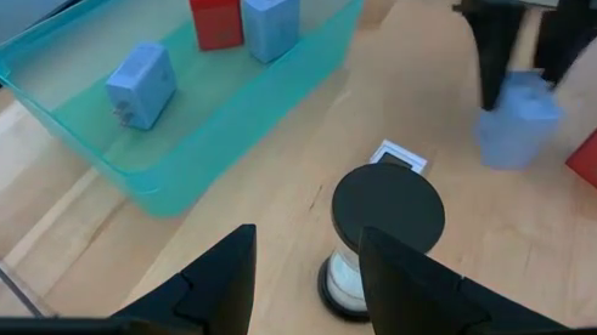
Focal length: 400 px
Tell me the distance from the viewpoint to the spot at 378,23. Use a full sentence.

The spot at 378,23 sits 41.4 centimeters from the camera.

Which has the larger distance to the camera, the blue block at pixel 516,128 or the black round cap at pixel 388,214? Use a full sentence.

Checking the blue block at pixel 516,128 against the black round cap at pixel 388,214, the farther from the camera turns out to be the blue block.

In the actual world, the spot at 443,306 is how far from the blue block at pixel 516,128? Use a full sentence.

The straight-line distance between the spot at 443,306 and the blue block at pixel 516,128 is 25.0 centimeters.

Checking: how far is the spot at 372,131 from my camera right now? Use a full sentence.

In this image, the depth of the spot at 372,131 is roughly 32.5 centimeters.

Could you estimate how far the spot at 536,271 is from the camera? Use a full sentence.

The spot at 536,271 appears at a camera distance of 25.8 centimeters.

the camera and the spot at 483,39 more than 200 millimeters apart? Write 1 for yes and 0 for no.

1

